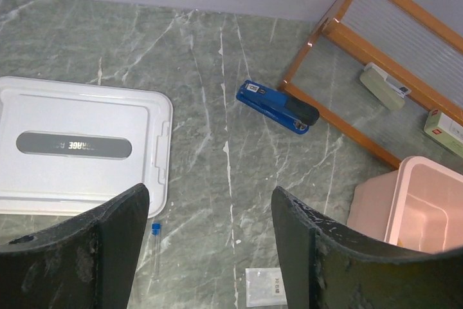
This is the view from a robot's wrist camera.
Query: What is the projected distance from the fingertips to the white lid near column 72, row 138 along the approach direction?
[A] 32 cm
[B] 22 cm
[C] 48 cm
Result: B
Query: Would you say the small blue cap near column 156, row 225 is less than 20 cm from the gripper's fingertips?
[A] Yes
[B] No
Result: B
Query: With 5 cm more along my pointing direction, would I still be short of the white packet near column 266, row 294?
[A] No
[B] Yes
Result: A
Query: Say whether the arm needs to shift left or right to align with the white lid near column 72, row 138.
[A] right
[B] left
Result: B
Query: how much do we shift the wrist sideways to center the fingers on the white packet near column 266, row 294
[A] left: 8 cm
[B] right: 8 cm
Result: B
